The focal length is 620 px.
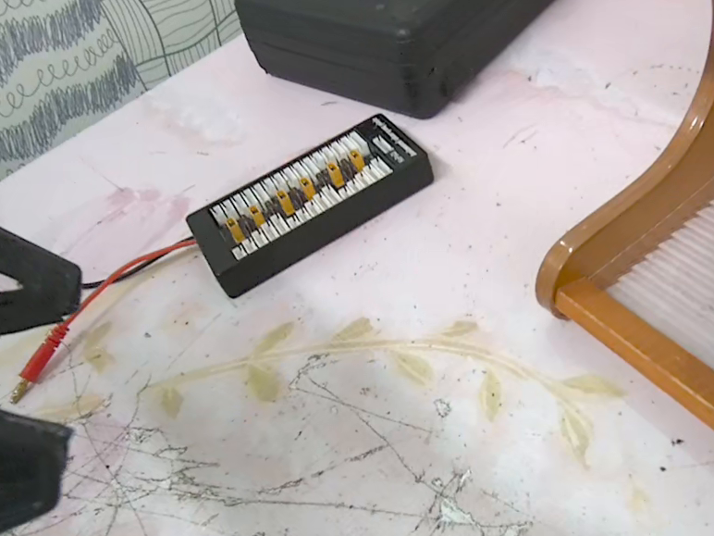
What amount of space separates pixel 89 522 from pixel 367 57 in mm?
306

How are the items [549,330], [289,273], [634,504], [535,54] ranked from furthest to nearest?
[535,54], [289,273], [549,330], [634,504]

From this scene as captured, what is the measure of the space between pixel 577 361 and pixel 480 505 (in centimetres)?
8.0

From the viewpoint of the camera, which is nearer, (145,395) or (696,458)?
(696,458)

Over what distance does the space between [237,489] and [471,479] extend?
108 millimetres

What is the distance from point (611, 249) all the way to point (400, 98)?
0.685ft

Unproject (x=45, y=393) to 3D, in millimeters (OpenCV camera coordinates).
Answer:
(-166, 67, 371)

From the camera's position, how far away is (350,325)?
0.337 m

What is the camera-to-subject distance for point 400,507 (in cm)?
25.5

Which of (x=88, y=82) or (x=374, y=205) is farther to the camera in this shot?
(x=88, y=82)

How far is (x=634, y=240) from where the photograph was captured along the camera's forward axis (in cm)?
28.9

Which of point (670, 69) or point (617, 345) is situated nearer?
point (617, 345)

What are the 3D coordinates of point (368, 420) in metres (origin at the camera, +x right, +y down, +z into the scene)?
(0.007, 0.067, 0.290)

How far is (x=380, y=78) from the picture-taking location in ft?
1.461

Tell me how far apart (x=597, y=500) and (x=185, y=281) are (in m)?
0.272

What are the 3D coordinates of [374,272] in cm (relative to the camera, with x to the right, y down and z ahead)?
(1.2, 0.4, 35.9)

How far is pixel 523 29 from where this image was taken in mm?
497

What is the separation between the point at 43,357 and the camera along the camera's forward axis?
380mm

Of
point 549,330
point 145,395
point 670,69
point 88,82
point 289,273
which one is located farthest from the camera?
point 88,82

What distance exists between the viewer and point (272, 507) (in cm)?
27.6

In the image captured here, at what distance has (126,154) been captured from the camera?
532 millimetres

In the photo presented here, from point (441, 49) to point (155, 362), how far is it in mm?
253

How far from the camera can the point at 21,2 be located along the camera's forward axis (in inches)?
22.41
